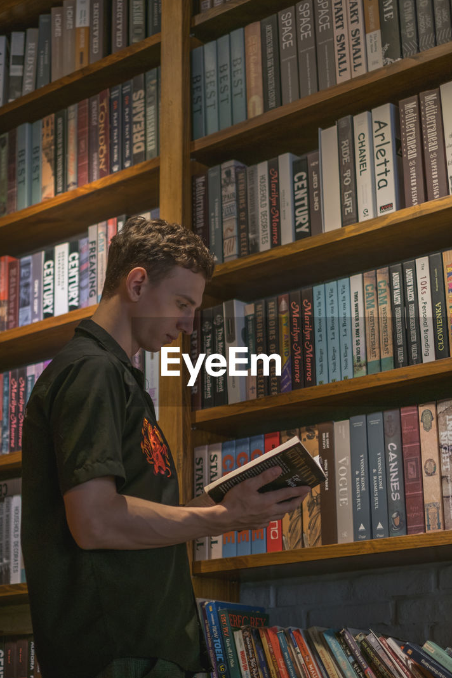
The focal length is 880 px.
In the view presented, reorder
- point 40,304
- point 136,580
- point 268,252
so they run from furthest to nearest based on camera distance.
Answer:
point 40,304 → point 268,252 → point 136,580

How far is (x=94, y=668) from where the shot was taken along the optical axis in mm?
1241

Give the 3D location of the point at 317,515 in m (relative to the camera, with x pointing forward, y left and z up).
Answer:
(1.86, -0.19, -0.38)

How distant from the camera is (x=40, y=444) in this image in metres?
1.38

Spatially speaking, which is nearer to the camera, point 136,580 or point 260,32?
point 136,580

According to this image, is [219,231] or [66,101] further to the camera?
[66,101]

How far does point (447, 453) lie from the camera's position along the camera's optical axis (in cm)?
172

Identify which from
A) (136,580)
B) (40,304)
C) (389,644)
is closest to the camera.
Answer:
(136,580)

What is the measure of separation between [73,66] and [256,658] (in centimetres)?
173

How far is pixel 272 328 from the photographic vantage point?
205 centimetres

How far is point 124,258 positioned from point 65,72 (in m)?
1.17

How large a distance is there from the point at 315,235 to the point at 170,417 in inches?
21.3

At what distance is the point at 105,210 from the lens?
2564 mm

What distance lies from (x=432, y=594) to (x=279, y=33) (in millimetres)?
1387

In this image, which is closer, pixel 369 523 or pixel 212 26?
pixel 369 523

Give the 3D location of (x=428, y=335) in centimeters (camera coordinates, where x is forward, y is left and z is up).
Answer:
(181, -42, 1)

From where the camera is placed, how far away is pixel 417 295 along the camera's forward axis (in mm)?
1846

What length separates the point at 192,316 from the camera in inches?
66.0

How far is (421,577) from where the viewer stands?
193 cm

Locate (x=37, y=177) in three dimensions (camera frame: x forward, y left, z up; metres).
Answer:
(2.58, 0.55, 0.47)

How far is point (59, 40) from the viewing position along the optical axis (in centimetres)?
264

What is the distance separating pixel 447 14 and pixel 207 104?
25.8 inches

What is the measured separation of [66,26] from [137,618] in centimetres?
193
